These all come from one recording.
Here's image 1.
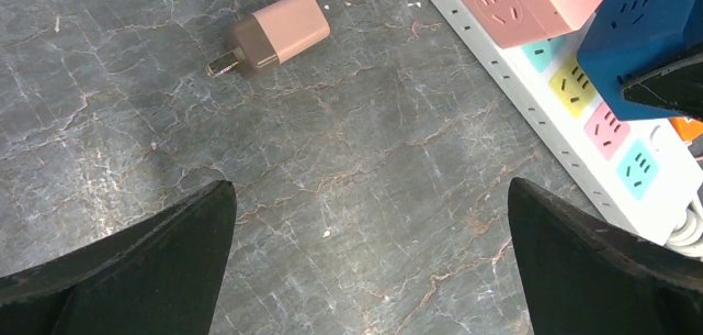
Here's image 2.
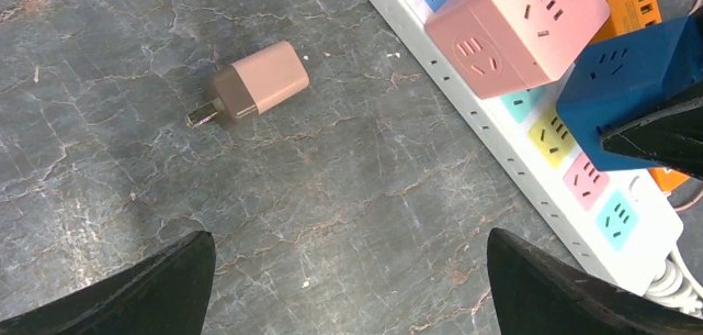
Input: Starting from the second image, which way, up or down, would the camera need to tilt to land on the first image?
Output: down
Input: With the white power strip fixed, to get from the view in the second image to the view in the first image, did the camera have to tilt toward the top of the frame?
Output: no
